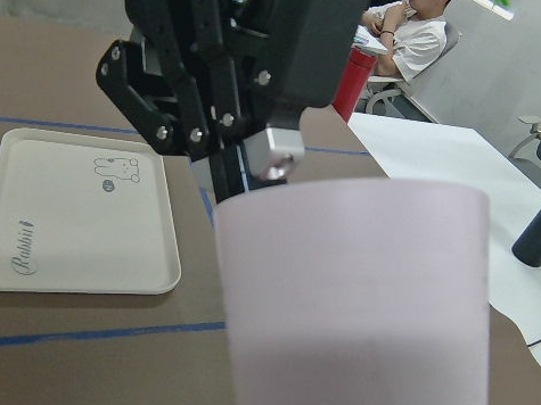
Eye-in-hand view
The point at [223, 232] sits 6.8 inches from the camera.
The distance from the camera to the point at [425, 137] is 59.9 inches.
In terms of distance to the camera, between the point at [321, 280] and the point at [445, 48] the larger belongs to the point at [445, 48].
The range offset of the point at [72, 44] beyond the point at [234, 362] is 34.6 inches.
The point at [223, 232] lies at a distance from the point at [72, 44] of about 39.9 inches.
